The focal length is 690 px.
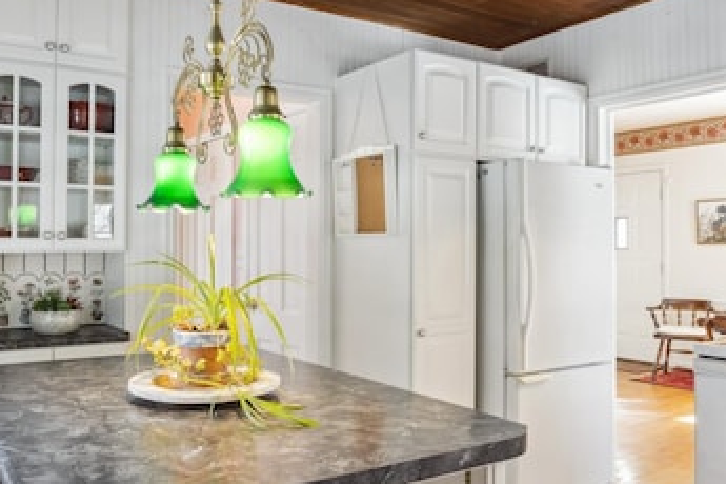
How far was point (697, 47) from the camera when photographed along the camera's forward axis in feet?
11.6

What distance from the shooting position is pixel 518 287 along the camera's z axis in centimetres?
337

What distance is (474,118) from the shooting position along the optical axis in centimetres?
351

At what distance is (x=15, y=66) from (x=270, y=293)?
1.76 metres

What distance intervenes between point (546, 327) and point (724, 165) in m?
4.76

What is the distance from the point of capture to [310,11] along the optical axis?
3.68 metres

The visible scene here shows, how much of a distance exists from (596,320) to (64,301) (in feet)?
8.65

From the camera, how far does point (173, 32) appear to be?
10.6ft

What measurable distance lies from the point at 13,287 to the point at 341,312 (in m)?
1.62

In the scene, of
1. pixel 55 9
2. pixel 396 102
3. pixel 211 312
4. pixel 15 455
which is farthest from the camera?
pixel 396 102

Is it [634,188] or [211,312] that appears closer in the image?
[211,312]

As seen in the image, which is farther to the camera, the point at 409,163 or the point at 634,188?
the point at 634,188

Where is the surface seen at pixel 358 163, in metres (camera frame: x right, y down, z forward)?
(-0.03, -0.40, 3.58)

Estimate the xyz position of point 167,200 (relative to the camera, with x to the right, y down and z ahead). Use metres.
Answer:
(-0.53, -0.11, 1.82)

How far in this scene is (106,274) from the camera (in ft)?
10.4

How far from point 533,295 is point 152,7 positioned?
226cm

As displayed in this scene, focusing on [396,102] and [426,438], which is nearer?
[426,438]

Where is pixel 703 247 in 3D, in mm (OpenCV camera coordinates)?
(3437, 62, 7343)

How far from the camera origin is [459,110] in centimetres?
346

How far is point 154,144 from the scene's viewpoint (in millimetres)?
3180

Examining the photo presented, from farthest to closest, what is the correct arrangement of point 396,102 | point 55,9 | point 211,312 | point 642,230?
1. point 642,230
2. point 396,102
3. point 55,9
4. point 211,312

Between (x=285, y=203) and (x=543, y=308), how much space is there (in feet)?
4.82

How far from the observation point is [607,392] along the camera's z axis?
3.72 metres
